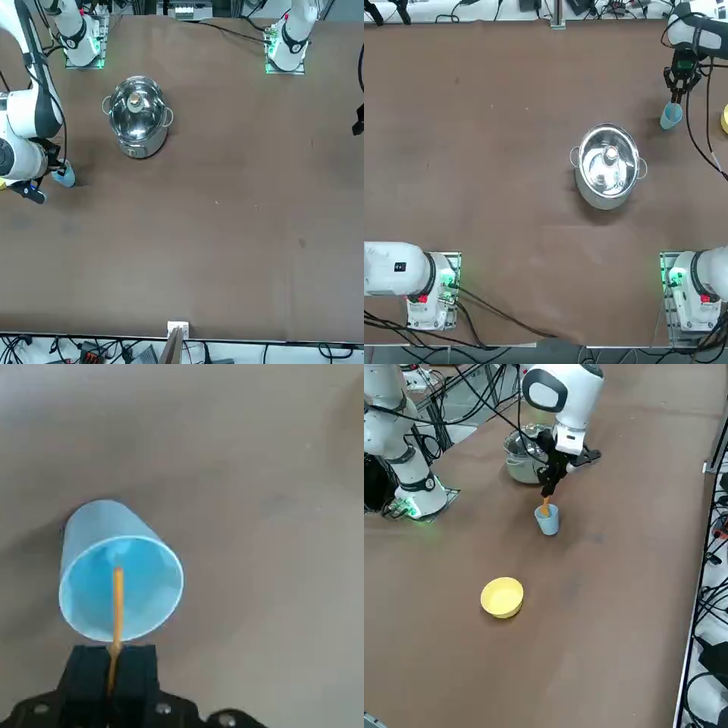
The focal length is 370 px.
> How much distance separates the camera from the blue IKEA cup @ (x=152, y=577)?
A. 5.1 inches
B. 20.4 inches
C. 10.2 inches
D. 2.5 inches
C
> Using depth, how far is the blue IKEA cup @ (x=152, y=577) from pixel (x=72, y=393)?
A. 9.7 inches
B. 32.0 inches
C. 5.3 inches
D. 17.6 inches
C
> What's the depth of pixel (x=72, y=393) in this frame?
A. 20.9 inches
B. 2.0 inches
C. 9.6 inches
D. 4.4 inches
C
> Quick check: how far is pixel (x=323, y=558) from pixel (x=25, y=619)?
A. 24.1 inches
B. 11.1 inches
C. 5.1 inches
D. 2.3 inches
B
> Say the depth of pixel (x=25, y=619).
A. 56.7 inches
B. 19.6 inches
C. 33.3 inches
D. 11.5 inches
D
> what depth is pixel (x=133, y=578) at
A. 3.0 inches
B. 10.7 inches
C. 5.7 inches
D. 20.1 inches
B
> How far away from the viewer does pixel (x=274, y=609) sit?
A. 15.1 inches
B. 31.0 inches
A
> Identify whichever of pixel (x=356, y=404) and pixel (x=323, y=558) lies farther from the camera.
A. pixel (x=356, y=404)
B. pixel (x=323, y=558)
B
